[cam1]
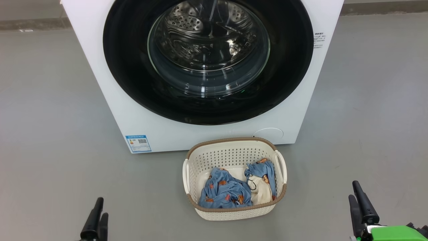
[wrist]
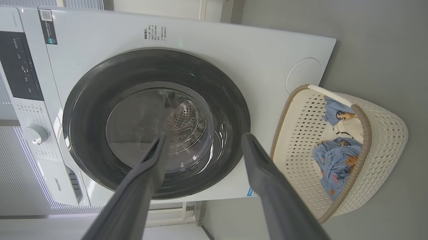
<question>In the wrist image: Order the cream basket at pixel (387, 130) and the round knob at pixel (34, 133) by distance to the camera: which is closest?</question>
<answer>the cream basket</answer>
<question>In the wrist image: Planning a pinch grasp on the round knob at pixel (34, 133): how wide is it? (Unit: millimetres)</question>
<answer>approx. 51 millimetres</answer>
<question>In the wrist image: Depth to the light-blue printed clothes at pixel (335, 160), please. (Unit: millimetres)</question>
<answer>approx. 390 millimetres</answer>
